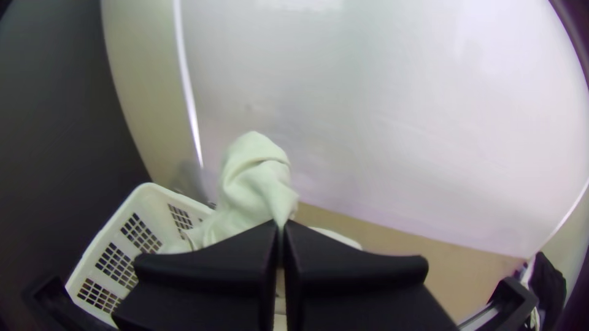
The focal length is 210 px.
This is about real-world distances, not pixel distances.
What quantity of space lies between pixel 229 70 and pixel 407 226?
2.524ft

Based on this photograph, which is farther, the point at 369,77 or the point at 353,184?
the point at 353,184

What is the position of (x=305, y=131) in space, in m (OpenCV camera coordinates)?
(0.071, -0.104, 0.567)

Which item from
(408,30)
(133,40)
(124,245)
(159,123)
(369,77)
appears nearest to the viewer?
(408,30)

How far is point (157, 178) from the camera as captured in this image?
1152 millimetres

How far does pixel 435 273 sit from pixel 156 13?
3.728 feet

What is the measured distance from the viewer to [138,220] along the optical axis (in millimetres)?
544

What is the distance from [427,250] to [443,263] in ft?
0.237

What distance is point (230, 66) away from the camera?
1.701 ft

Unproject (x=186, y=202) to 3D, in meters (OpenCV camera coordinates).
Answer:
(-0.250, 0.089, 0.526)

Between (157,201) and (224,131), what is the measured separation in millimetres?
317

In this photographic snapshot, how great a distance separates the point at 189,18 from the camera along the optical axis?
45.1 cm

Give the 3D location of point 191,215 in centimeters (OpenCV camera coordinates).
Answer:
(-24.7, 12.9, 54.9)

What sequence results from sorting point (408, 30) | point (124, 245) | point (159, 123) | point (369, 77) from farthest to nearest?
point (159, 123)
point (124, 245)
point (369, 77)
point (408, 30)

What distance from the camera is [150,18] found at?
0.475 metres

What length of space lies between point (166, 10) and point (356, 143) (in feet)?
2.306

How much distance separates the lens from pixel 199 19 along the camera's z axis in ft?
1.463

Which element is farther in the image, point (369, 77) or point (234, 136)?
point (234, 136)

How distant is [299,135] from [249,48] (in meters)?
0.273

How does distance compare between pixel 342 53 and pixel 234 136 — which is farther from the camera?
pixel 234 136

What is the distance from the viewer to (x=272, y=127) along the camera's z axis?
1.964 feet

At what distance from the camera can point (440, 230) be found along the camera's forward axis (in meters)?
0.583

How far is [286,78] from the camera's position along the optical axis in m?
0.488
